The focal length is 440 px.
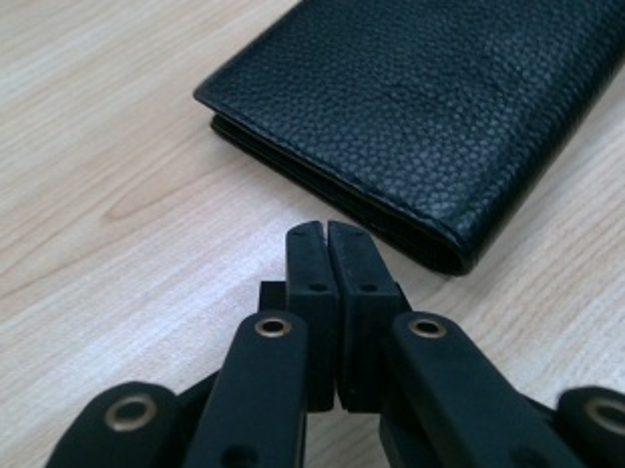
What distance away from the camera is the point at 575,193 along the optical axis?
12.3cm

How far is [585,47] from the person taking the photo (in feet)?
0.412

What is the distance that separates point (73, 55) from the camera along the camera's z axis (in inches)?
7.02

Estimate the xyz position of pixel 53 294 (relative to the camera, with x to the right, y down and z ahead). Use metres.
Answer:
(-0.077, 0.018, 0.124)

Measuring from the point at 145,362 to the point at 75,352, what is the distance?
21 millimetres

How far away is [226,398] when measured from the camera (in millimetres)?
54

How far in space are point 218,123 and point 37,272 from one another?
0.074m

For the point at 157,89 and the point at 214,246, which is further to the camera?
the point at 157,89

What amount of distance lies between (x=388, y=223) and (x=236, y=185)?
4.9cm

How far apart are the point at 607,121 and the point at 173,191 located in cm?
13.3

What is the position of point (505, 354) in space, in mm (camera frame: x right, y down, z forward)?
(46, 29, 108)

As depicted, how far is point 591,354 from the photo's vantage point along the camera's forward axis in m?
0.106

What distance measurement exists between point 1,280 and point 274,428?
0.121 m

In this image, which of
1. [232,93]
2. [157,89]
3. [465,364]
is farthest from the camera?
[157,89]

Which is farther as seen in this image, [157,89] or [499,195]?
[157,89]

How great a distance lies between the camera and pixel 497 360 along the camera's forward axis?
108mm

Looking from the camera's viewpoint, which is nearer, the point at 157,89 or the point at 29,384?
the point at 29,384

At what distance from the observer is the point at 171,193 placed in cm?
13.6

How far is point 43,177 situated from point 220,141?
6.4 centimetres

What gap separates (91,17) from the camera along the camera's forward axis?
0.625 ft

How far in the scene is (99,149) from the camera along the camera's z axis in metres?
0.149

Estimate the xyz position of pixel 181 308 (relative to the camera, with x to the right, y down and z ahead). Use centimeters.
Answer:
(-3.6, 2.1, 11.8)

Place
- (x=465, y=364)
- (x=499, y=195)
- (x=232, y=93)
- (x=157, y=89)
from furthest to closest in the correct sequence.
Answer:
(x=157, y=89) → (x=232, y=93) → (x=499, y=195) → (x=465, y=364)
